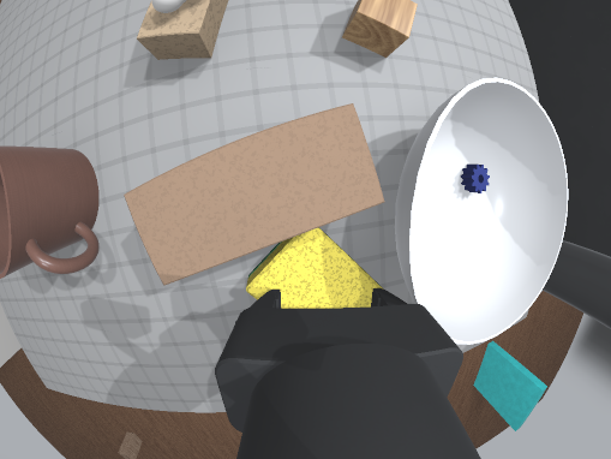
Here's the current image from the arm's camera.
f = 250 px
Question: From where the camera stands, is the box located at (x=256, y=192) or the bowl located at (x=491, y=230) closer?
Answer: the box

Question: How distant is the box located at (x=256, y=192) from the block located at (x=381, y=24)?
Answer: 15 cm

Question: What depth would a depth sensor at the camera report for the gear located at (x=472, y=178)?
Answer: 18 cm

